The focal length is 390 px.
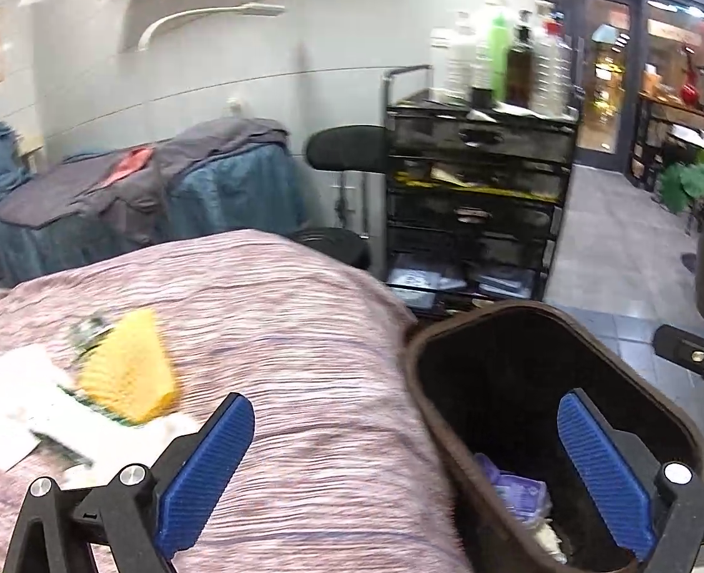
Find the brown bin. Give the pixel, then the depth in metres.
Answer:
(538, 318), 0.396 metres

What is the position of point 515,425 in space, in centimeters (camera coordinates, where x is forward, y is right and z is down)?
(48.1, 22.6, 19.7)

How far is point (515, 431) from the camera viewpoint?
484mm

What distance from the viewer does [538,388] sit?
1.404ft

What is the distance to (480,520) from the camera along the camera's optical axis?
9.62 inches

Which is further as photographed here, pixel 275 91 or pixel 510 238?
pixel 275 91

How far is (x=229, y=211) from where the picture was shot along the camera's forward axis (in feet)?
3.06

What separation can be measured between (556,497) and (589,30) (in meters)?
4.32

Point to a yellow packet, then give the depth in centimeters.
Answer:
[122,374], 28.2 centimeters

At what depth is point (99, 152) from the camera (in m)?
1.75

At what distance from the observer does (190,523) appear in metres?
0.07

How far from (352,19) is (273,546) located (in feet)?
4.12

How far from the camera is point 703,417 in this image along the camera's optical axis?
2.685 ft

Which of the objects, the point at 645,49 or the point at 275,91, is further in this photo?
the point at 645,49

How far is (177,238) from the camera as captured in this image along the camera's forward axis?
839mm

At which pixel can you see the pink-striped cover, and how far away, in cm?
(282, 368), 27.8 cm

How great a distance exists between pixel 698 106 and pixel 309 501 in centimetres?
456.5

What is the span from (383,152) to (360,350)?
0.49m

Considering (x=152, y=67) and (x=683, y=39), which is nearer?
(x=152, y=67)

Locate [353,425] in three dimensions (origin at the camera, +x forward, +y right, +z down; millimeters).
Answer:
(235, 0, 89)
